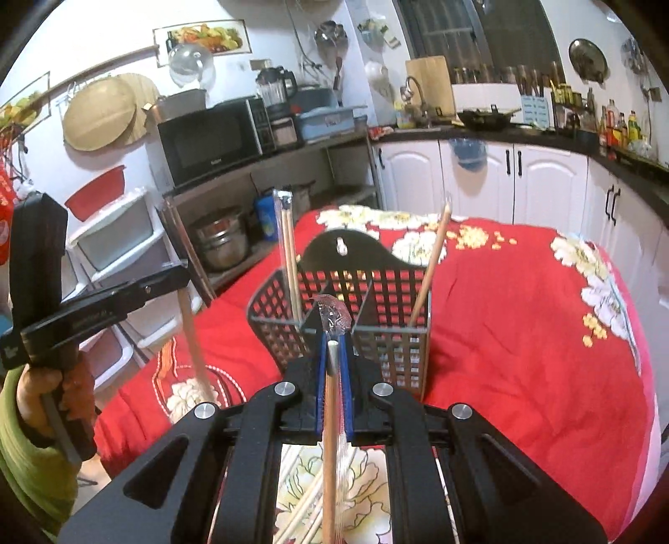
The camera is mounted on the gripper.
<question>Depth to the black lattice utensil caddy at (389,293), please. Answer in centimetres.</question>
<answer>26.3</answer>
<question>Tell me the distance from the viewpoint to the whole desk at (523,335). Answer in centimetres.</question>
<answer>24.8</answer>
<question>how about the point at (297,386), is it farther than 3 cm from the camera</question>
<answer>yes</answer>
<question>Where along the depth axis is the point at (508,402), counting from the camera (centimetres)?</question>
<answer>18.6</answer>
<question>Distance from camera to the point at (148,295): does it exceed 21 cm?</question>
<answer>no</answer>
